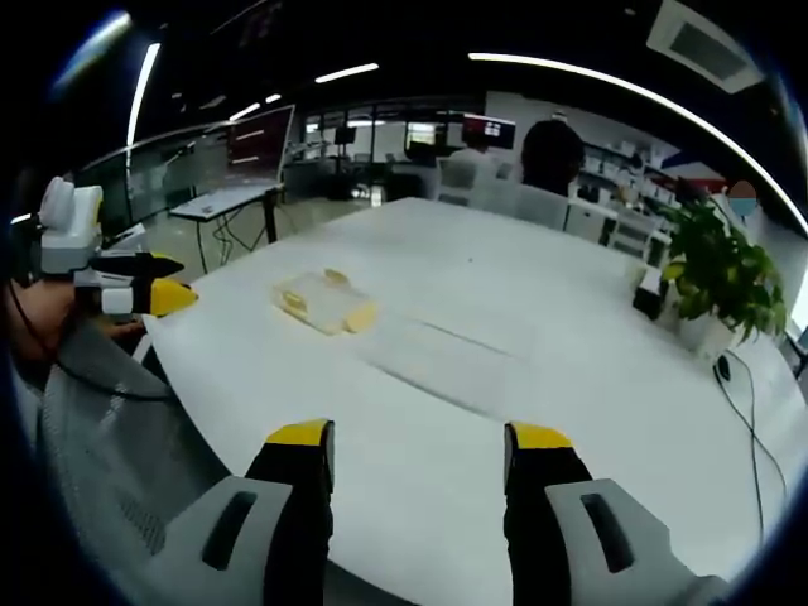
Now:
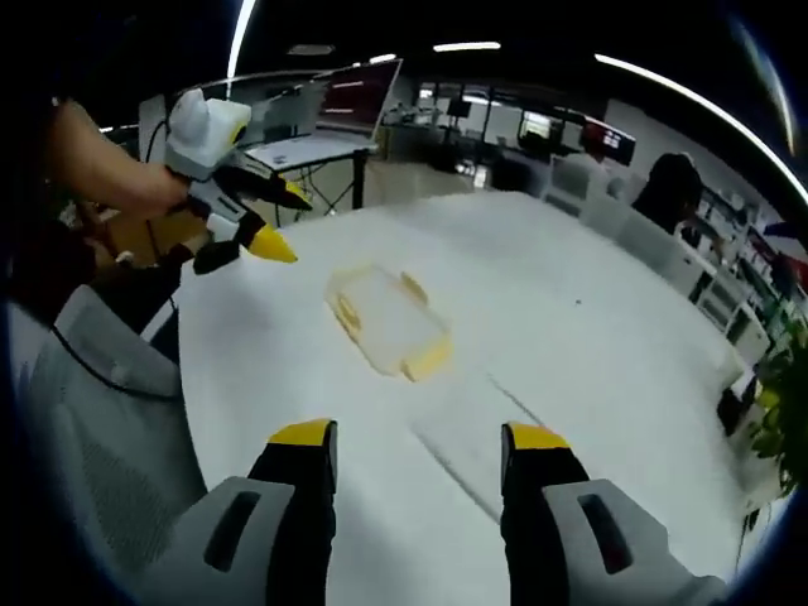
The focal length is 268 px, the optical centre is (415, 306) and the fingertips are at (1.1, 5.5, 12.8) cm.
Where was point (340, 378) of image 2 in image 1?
[299, 345]
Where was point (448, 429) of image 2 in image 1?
[391, 354]
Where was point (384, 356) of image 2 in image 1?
[328, 324]
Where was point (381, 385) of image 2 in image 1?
[330, 341]
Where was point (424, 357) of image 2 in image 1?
[359, 318]
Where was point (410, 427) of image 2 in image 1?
[360, 359]
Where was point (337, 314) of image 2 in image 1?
[284, 308]
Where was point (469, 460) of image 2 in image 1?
[413, 369]
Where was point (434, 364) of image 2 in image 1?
[368, 320]
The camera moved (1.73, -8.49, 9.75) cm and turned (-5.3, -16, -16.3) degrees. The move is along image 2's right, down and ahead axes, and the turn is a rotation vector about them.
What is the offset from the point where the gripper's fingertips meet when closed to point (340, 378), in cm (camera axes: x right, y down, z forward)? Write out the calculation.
Match in image 1: (299, 345)
Lens distortion: small
With the camera's turn undone = (299, 345) rotated by (5.3, 16, 16.3) degrees = (377, 297)
Shift in y = 297 - 378 = -81 px
Pixels from centre = 297 - 306 = -9 px
Depth = (focal length * move down - pixels from centre * move ahead) / shift = (268 * (-8.49) - (-9) * 9.75) / (-81) = (-2275.32 - (-87.75)) / (-81) = -2187.57 / (-81) = 27.0 cm
Right of the camera: about -8.0 cm
Down from the camera: about 7.6 cm
From the fingertips = (right, down, depth) - fingertips = (-8.0, 7.6, 27.0) - (1.1, 5.5, 12.8) = (-9.1, 2.1, 14.2) cm
Between the fingers? no
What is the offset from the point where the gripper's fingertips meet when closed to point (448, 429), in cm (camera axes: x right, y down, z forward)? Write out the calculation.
Match in image 1: (391, 354)
Lens distortion: too large to triangulate
Depth by eye: about 23.3 cm
Right of the camera: about 3.2 cm
Down from the camera: about 11.6 cm
From the fingertips = (right, down, depth) - fingertips = (3.2, 11.6, 23.3) - (1.1, 5.5, 12.8) = (2.1, 6.1, 10.5) cm
Between the fingers? no
